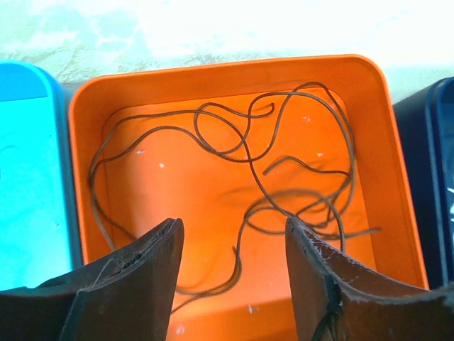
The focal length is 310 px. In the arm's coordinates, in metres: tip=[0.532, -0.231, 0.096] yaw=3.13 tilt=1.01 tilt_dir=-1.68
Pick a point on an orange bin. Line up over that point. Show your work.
Orange bin: at (168, 181)
Going straight down, the gripper lands at: (223, 225)
Error right in the image ≈ -0.039 m
Error up in the image ≈ 0.030 m
Image right, in the arm's axes = (cos(yaw), sin(yaw)) = (cos(3.13), sin(3.13)) = (-1.000, 0.012)
Image up, in the arm's axes = (-sin(yaw), cos(yaw)) = (-0.012, -1.000)
Move = error right × image right + error up × image up = -0.039 × (-1.000, 0.012) + 0.030 × (-0.012, -1.000) = (0.039, -0.030) m
Target = tip + move = (0.532, -0.231) + (0.039, -0.030) = (0.571, -0.261) m
Length of the move = √(0.039² + (-0.030)²) = 0.049 m
Lined up before moving (within 0.02 m)? 0.049 ≥ 0.02, so no
